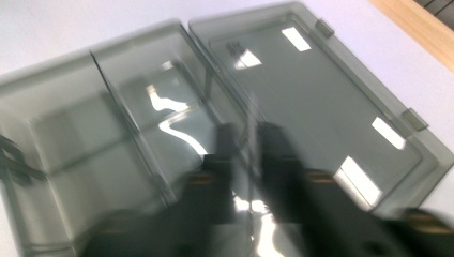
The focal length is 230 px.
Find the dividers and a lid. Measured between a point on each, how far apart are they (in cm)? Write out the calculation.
Dividers: at (122, 123), depth ≈ 17.5 cm
Lid: at (316, 91), depth ≈ 20.7 cm
Offset across the image ≈ 16.1 cm
Depth offset = 20.7 − 17.5 = 3.2 cm
Total distance = √(offset across the image² + depth offset²) = √(16.1² + 3.2²) = 16.4 cm
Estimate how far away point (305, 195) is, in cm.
6.3
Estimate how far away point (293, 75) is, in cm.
21.1
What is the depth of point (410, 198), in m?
0.175
